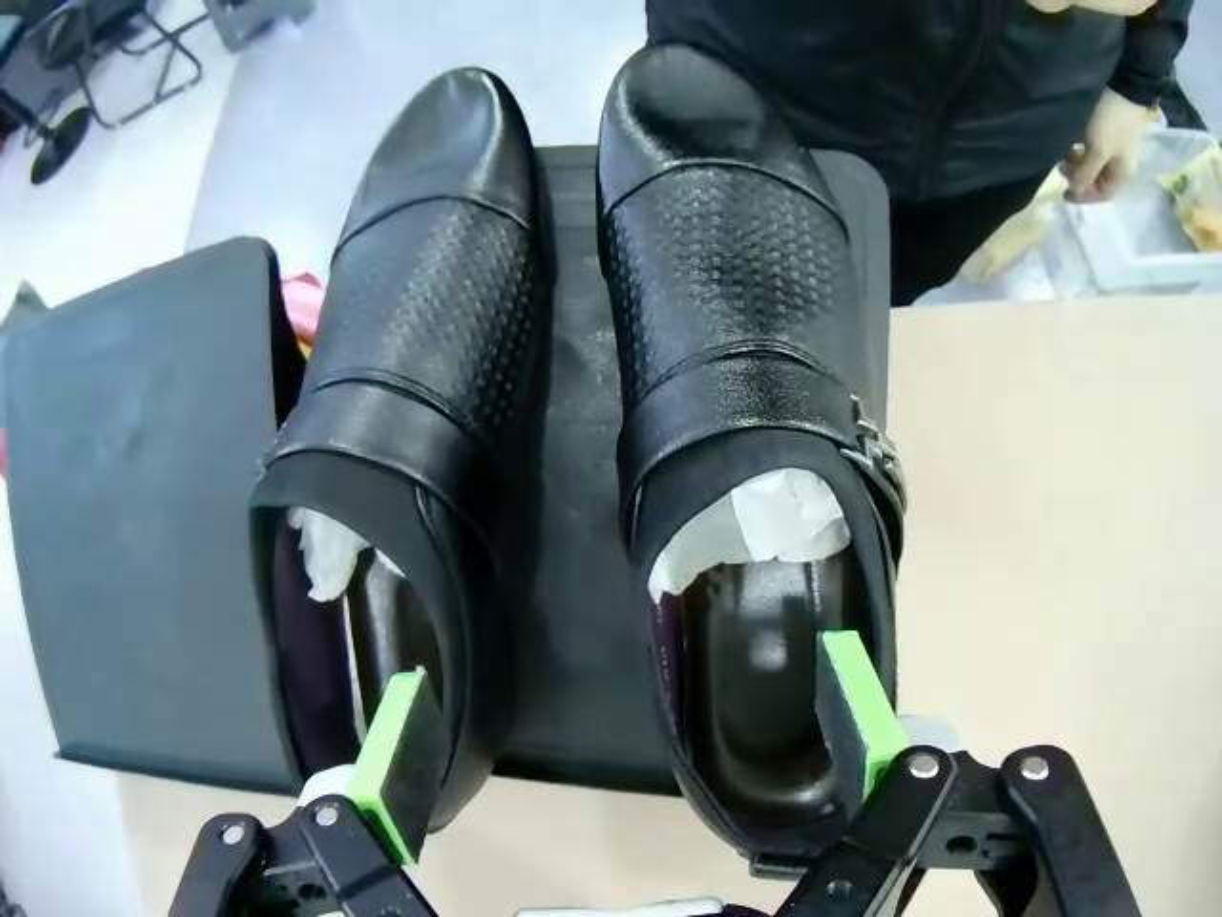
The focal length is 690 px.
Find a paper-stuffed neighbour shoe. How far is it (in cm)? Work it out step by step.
Location: (722, 243)
Edges: (619, 463), (884, 441)
Size in pixels = √((884 - 619)² + (463 - 441)²) = 266 px
True size ≈ 6.8 cm
Distance = focal length · true size / size in pixels = 690 · 6.8 / 266 = 17.6 cm
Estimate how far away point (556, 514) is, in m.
0.263
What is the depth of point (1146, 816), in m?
0.267
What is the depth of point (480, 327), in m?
0.204
